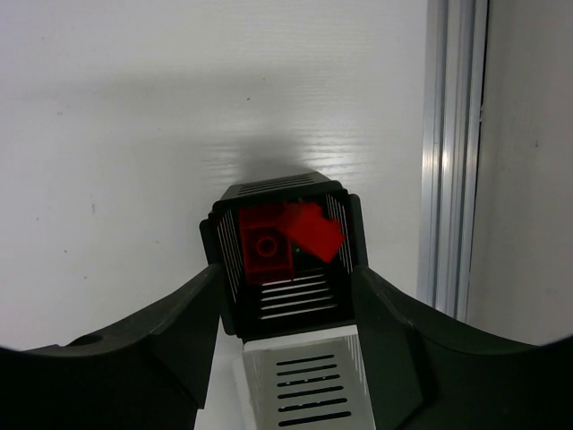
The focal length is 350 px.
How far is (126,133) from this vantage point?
27.0 centimetres

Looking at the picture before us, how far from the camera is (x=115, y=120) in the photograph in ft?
0.877

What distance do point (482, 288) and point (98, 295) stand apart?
34.7cm

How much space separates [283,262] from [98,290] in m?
0.174

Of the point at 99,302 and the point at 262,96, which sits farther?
the point at 99,302

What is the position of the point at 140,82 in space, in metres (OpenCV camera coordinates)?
(-0.115, -0.103, 0.262)

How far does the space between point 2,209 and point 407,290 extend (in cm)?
34.5

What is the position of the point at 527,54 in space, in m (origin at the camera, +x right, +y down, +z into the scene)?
(0.176, -0.124, 0.261)

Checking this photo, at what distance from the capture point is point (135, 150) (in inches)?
10.76

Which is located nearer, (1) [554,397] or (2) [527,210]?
(1) [554,397]

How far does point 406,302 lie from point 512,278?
0.827 ft

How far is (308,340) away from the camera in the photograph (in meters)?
0.200

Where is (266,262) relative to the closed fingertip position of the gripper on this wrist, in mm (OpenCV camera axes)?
(-15, 7, 86)

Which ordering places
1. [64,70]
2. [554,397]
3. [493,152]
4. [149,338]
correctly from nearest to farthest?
[554,397] < [149,338] < [64,70] < [493,152]

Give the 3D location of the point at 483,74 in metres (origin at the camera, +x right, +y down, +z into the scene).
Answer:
(0.159, -0.121, 0.291)

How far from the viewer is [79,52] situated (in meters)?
0.255

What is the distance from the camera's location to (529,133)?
10.41 inches

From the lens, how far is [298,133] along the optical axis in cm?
27.9

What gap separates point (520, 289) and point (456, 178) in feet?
0.346

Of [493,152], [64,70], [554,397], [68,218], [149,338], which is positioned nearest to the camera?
[554,397]

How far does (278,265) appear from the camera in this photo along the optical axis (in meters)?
0.235

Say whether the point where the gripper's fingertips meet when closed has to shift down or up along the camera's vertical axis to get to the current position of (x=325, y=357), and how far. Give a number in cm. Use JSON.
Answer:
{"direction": "down", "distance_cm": 9.7}

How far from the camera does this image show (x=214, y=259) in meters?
0.188

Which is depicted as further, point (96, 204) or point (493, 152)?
point (493, 152)

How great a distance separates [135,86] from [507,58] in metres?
0.293

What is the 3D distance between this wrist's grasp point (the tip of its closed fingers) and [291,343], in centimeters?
7.0

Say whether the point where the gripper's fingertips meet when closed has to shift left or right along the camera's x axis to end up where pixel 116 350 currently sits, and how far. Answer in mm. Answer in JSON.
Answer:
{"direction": "left", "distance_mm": 28}
